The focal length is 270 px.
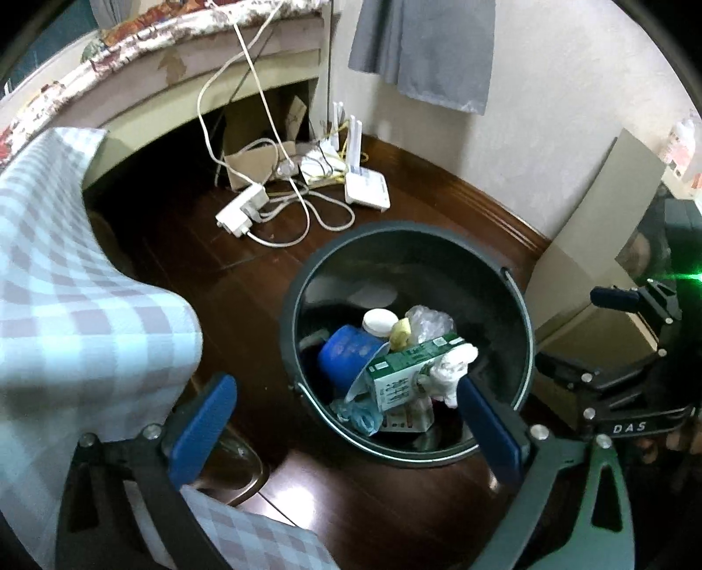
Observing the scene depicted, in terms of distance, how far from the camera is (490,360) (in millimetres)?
273

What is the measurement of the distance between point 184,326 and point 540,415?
1.942 ft

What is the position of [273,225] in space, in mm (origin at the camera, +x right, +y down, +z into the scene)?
(-165, -173, 602)

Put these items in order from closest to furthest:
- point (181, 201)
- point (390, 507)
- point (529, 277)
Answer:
point (390, 507) < point (529, 277) < point (181, 201)

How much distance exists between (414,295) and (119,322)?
1.153 ft

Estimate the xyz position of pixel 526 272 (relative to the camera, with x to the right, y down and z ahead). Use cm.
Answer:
(46.9, -6.9, 57.1)

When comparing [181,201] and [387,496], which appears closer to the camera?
[387,496]

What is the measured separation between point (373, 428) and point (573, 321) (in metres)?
0.30

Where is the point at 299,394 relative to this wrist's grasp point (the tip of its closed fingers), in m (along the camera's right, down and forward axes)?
(-0.032, 0.035, 0.056)

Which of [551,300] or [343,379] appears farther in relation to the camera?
[551,300]

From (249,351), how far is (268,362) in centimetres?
4.1

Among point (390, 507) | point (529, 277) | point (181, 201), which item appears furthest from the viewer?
point (181, 201)

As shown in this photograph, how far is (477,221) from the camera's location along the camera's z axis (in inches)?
24.97

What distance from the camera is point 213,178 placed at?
696mm

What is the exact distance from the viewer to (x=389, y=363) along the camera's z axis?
297mm

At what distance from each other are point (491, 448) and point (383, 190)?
0.66 meters

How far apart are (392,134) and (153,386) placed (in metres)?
0.81

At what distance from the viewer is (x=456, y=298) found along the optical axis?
329 millimetres

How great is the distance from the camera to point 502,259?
586mm

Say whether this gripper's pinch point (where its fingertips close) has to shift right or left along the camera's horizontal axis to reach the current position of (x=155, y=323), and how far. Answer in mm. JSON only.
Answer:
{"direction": "left", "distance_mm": 78}

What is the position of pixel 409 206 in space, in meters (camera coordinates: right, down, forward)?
(0.172, -0.243, 0.658)

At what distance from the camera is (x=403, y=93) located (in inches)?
15.01

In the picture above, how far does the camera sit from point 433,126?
1.849ft

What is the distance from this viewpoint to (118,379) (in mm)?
68

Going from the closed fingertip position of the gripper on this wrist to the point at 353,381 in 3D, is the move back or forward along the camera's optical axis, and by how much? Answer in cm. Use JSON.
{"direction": "forward", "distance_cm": 13.1}

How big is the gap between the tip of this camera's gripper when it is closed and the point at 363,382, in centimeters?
19.3

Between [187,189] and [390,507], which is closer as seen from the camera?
[390,507]
